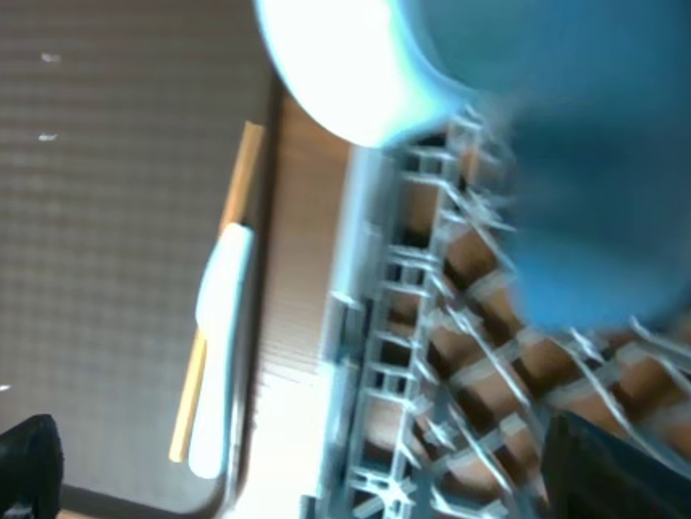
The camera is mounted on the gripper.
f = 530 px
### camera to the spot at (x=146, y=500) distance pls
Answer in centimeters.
36.9 centimeters

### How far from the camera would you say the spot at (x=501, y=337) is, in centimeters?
32.5 centimeters

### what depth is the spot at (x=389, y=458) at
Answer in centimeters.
33.5 centimeters

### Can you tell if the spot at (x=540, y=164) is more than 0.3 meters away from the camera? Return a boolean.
False

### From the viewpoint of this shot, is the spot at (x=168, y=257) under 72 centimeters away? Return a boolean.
True

